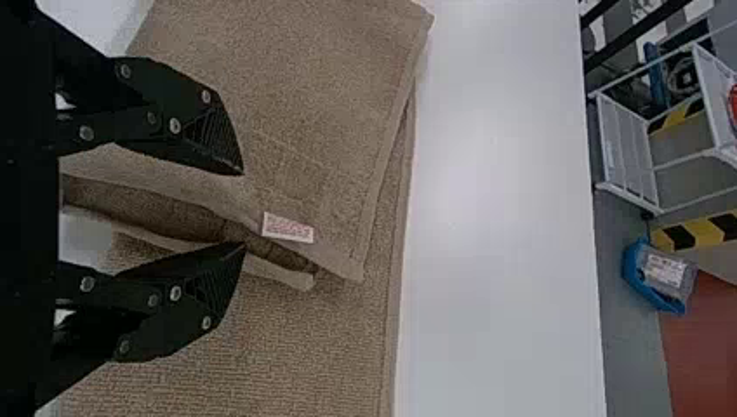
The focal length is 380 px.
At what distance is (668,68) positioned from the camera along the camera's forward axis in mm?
2097

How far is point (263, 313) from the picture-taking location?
210 mm

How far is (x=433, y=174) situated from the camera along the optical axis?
30.2 centimetres

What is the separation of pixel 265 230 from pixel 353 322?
8.1 cm

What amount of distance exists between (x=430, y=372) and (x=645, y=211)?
2.13 m

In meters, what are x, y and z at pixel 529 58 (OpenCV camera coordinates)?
(0.171, -0.164, 0.414)

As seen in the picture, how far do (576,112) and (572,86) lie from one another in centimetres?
3.7

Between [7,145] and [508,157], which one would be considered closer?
[7,145]

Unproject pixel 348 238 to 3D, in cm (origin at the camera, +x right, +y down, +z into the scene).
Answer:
(-1.6, 2.0, 23.7)

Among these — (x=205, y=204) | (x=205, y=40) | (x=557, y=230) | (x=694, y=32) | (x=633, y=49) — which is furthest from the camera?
(x=633, y=49)

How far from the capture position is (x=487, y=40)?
391 mm

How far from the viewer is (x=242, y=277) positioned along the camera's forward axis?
0.21 metres

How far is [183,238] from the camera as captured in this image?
0.20 m

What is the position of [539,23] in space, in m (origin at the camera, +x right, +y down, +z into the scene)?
(0.198, -0.219, 0.447)

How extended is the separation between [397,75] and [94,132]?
230 mm

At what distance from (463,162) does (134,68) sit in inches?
9.88

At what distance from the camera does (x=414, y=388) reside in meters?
0.24

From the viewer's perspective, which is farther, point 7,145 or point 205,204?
point 205,204

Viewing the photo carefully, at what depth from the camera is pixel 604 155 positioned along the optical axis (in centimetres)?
176.3

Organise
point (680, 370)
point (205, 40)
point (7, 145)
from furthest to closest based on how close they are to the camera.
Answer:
point (680, 370) > point (205, 40) > point (7, 145)

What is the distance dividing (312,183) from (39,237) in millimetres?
152

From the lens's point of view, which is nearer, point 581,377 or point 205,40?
point 205,40

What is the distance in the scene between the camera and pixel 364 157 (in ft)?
0.86
